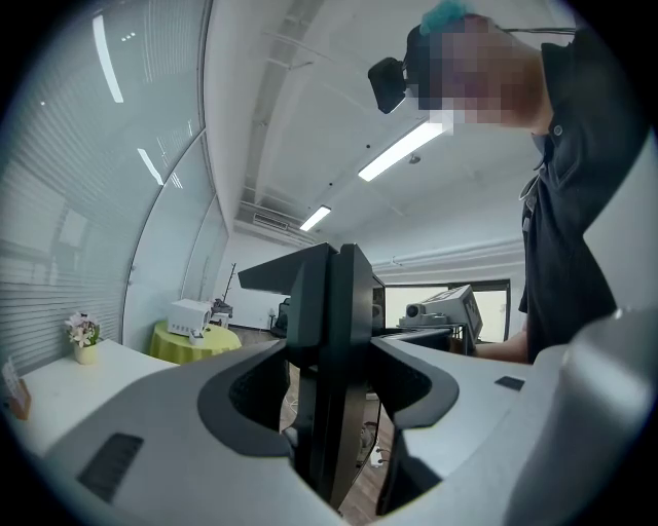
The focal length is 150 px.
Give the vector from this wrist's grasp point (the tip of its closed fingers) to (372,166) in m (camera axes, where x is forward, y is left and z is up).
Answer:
(1.460, -0.504, 1.183)

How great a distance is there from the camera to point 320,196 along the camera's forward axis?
317.0 centimetres

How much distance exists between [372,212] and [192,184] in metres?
2.999

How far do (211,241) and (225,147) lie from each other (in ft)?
5.001

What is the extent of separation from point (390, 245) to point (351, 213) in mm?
1097

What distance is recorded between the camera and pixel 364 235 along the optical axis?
11.557 ft

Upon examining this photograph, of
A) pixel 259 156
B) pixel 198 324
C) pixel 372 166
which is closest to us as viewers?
pixel 198 324

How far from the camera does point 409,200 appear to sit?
258.8cm

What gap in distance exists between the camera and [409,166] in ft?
6.370

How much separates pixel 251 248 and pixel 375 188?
10.919ft

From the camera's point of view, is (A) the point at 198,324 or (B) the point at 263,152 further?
(B) the point at 263,152

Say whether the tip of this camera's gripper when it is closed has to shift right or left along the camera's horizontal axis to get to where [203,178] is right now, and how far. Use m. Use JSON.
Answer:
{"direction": "left", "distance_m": 1.318}

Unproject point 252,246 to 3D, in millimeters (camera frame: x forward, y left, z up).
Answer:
(3911, 2036, 511)

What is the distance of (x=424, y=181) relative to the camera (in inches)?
82.54

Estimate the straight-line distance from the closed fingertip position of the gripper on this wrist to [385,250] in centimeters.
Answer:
308.3

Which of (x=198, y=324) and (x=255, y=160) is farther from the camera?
(x=255, y=160)

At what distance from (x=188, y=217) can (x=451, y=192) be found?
357.3cm

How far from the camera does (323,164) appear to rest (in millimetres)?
2355

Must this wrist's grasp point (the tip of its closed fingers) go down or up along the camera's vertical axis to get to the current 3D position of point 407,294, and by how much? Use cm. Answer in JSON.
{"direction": "down", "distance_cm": 52.0}

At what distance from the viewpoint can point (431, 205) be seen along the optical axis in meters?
2.272

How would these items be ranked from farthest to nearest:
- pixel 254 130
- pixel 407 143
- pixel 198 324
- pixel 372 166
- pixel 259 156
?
pixel 259 156 > pixel 254 130 > pixel 372 166 > pixel 407 143 > pixel 198 324

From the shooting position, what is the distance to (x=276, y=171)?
2608mm

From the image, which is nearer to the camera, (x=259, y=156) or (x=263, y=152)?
(x=263, y=152)

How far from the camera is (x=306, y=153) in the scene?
216.7 centimetres

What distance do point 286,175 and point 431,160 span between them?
8.175 ft

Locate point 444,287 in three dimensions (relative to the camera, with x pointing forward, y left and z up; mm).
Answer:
(2219, -1946, -372)

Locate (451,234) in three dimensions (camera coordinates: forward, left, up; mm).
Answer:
(1952, -1865, 457)
